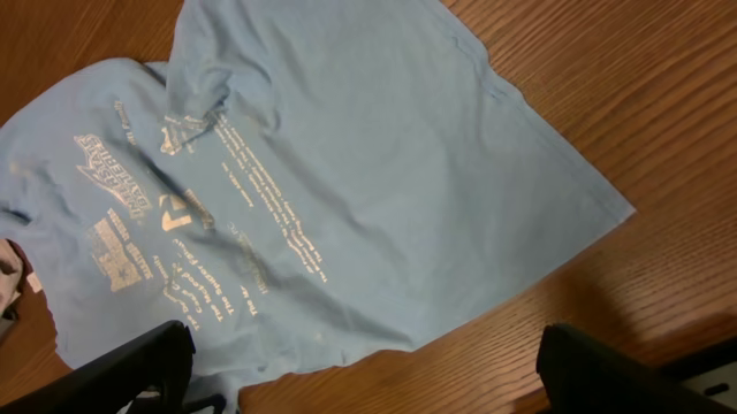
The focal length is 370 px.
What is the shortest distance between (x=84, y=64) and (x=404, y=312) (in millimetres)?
451

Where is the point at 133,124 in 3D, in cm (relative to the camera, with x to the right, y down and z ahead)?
(-26.2, -9.1, 41.8)

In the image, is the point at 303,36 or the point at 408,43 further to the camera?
the point at 303,36

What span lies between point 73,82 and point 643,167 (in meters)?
0.58

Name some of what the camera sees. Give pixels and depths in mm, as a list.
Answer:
- shirt (344, 173): 352 mm

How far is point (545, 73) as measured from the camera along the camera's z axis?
0.938ft

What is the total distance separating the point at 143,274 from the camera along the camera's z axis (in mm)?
458

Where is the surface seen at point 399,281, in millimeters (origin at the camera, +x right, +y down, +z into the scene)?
(32, 72, 356)

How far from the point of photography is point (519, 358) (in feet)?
1.10

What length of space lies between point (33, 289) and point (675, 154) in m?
0.77

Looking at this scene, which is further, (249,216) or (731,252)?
(249,216)

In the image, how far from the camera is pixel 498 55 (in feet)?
0.96

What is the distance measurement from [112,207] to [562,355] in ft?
1.68

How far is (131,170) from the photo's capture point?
43.1 centimetres

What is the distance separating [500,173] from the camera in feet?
1.02

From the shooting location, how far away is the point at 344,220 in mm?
361

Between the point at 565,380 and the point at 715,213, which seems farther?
the point at 715,213

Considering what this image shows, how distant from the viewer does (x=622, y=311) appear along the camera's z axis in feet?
0.99
